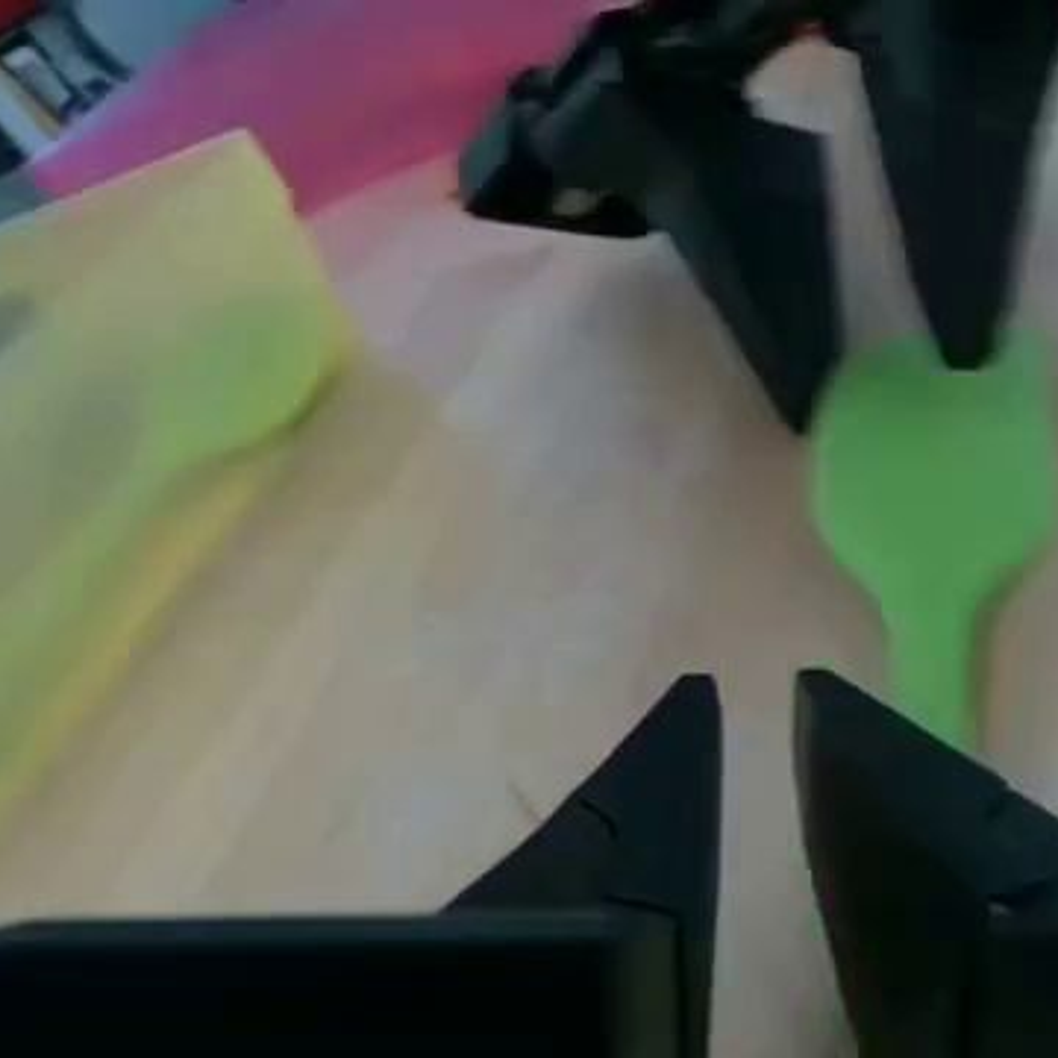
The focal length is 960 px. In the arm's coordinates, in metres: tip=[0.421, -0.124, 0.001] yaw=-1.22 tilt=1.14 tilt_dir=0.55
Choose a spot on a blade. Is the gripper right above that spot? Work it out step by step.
Blade: at (941, 474)
Where the gripper would land: (791, 778)
Offset right in the image ≈ 0.028 m
Offset up in the image ≈ 0.042 m
Image right, in the arm's axes = (cos(yaw), sin(yaw)) = (cos(-1.22), sin(-1.22)) = (0.344, -0.939)
Image up, in the arm's axes = (-sin(yaw), cos(yaw)) = (0.939, 0.344)
Move = offset right · image right + offset up · image up = 0.028 · (0.344, -0.939) + 0.042 · (0.939, 0.344) = (0.049, -0.012) m
Target = tip + move = (0.421, -0.124) + (0.049, -0.012) = (0.470, -0.136) m
Length of the move = √(0.049² + (-0.012)²) = 0.050 m
Lined up (within 0.02 m)? 0.050 ≥ 0.02, so no
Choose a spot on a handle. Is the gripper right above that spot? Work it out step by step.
Handle: at (938, 653)
Where the gripper would land: (791, 778)
Offset right in the image ≈ 0.022 m
Offset up in the image ≈ 0.010 m
Image right, in the arm's axes = (cos(yaw), sin(yaw)) = (cos(-1.22), sin(-1.22)) = (0.344, -0.939)
Image up, in the arm's axes = (-sin(yaw), cos(yaw)) = (0.939, 0.344)
Move = offset right · image right + offset up · image up = 0.022 · (0.344, -0.939) + 0.010 · (0.939, 0.344) = (0.017, -0.017) m
Target = tip + move = (0.421, -0.124) + (0.017, -0.017) = (0.438, -0.141) m
Length of the move = √(0.017² + (-0.017)²) = 0.024 m
Lined up (within 0.02 m)? 0.024 ≥ 0.02, so no
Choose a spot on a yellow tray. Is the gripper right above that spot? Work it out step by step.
Yellow tray: at (33, 501)
Where the gripper would land: (791, 778)
Offset right in the image ≈ -0.162 m
Offset up in the image ≈ 0.092 m
Image right, in the arm's axes = (cos(yaw), sin(yaw)) = (cos(-1.22), sin(-1.22)) = (0.344, -0.939)
Image up, in the arm's axes = (-sin(yaw), cos(yaw)) = (0.939, 0.344)
Move = offset right · image right + offset up · image up = -0.162 · (0.344, -0.939) + 0.092 · (0.939, 0.344) = (0.031, 0.184) m
Target = tip + move = (0.421, -0.124) + (0.031, 0.184) = (0.452, 0.060) m
Length of the move = √(0.031² + 0.184²) = 0.187 m
Lined up (within 0.02 m)? 0.187 ≥ 0.02, so no
